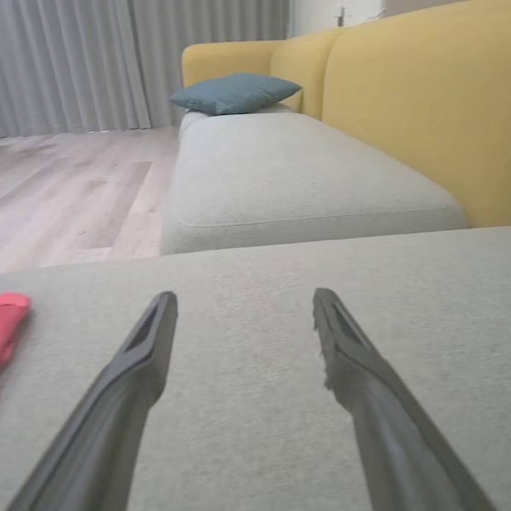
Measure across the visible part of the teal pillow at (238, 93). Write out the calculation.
Physical span ~ 65.5 cm
Edge pixels: (169, 99), (300, 88)
Span in the image = sqrt((300 - 169)**2 + (99 - 88)**2) = 131 px
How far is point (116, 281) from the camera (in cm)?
37.0
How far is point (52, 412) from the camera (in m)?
0.23
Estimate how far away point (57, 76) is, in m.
3.19
